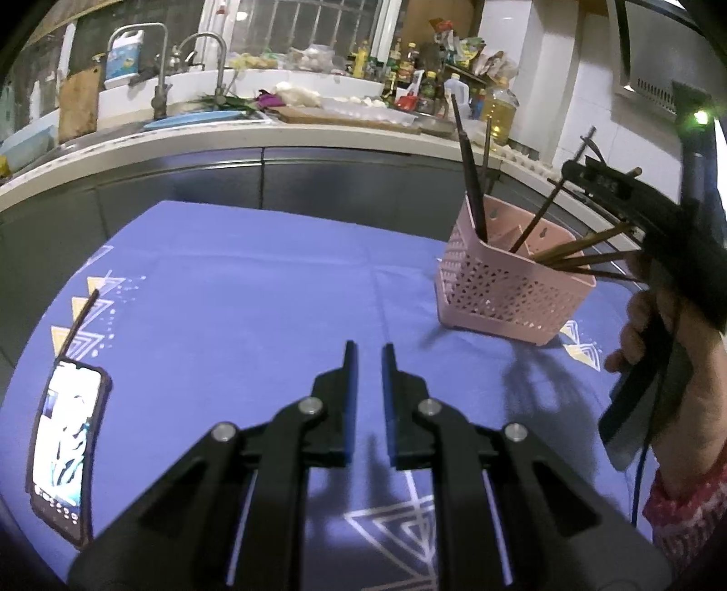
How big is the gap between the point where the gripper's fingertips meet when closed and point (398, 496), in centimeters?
11.0

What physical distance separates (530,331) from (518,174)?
707 millimetres

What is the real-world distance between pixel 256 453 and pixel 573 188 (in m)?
1.14

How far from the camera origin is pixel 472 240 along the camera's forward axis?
9.13 inches

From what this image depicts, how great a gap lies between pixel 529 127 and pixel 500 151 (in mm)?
388

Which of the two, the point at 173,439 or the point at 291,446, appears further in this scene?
the point at 173,439

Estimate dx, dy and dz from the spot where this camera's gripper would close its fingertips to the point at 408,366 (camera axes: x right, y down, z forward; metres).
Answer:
(0.037, 0.032, 0.110)

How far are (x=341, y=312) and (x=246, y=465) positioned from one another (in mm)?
214

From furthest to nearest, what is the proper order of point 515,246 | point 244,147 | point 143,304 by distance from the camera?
point 244,147, point 515,246, point 143,304

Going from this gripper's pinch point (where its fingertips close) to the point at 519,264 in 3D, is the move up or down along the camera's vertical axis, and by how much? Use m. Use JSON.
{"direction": "up", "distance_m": 0.058}

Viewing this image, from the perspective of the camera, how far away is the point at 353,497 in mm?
149

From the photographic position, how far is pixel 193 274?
26.8 cm

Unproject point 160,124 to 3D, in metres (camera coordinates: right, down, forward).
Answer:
(-0.478, -0.384, 0.432)

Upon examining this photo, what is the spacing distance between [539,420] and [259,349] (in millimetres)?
270

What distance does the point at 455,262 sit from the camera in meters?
0.27

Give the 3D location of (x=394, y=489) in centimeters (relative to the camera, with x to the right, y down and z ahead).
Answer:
(1.9, 13.7, 15.8)

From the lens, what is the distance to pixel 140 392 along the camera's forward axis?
157 mm

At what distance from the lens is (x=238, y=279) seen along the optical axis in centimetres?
27.8

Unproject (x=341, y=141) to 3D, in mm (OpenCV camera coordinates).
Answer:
(-56, -319, 540)

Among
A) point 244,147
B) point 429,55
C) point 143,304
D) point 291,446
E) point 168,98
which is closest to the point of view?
point 291,446

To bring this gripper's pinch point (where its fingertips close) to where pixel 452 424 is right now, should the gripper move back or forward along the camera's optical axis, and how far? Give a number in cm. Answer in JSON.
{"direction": "back", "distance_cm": 6.2}

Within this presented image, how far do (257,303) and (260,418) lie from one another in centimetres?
11.8

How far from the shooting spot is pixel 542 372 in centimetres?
26.3

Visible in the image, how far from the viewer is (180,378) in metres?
0.18

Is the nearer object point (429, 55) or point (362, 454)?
point (362, 454)

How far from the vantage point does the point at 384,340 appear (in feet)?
0.85

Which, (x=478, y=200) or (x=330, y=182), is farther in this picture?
(x=330, y=182)
